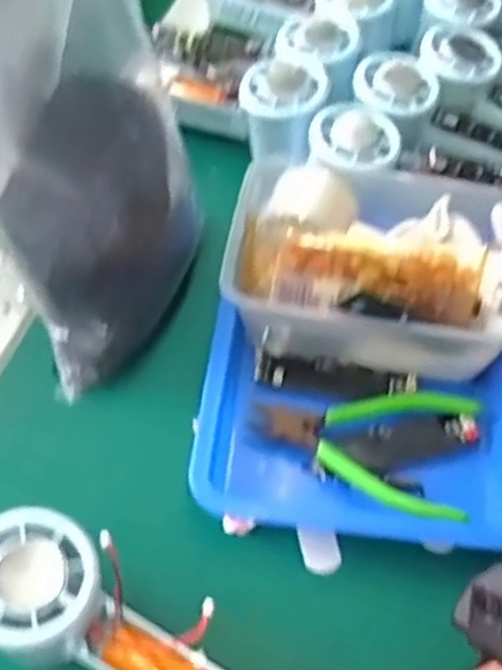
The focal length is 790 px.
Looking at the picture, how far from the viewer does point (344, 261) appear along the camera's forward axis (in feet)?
1.346

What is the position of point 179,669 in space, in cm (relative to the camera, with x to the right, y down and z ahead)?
(-3.1, 14.4, 33.2)

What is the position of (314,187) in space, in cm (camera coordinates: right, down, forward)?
(3.6, -8.4, 45.8)

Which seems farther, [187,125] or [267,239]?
[187,125]

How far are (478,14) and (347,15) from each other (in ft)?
0.321

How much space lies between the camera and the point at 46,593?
1.066ft

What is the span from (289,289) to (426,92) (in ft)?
0.639

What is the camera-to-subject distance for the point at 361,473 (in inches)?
15.86

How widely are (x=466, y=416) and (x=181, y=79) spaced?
12.11 inches

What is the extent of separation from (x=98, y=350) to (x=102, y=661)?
6.69 inches

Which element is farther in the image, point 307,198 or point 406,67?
point 406,67

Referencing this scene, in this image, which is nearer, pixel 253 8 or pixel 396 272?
pixel 396 272

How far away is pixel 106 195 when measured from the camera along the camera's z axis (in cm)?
39.9

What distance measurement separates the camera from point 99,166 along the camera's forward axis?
0.396 meters

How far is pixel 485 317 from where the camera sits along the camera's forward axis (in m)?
0.424

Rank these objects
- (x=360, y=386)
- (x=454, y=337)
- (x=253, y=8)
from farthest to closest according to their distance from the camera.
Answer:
(x=253, y=8)
(x=360, y=386)
(x=454, y=337)

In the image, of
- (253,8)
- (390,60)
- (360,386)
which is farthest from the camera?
(253,8)

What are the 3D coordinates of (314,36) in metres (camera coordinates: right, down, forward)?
(0.043, -0.201, 0.547)

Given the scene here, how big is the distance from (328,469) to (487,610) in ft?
0.460

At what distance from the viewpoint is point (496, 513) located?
0.390m

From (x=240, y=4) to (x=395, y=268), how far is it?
1.042 feet

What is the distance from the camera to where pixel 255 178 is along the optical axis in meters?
0.469

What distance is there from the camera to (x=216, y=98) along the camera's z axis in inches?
21.99
